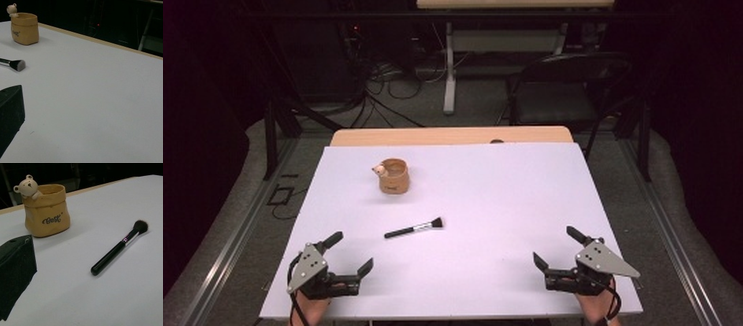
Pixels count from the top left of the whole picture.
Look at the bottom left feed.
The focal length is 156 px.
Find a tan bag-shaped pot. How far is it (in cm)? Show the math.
Location: (46, 210)
Edge pixels: (24, 210), (65, 196)
Apparent size = √((65 - 24)² + (210 - 196)²) = 43 px
Physical size ≈ 7.3 cm
Distance from the camera = focal length · physical size / apparent size = 156 · 7.3 / 43 = 26.5 cm
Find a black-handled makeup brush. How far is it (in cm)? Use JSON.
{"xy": [118, 247], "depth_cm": 23.5}
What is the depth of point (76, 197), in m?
0.459
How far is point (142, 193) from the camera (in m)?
0.475
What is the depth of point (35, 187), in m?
0.241
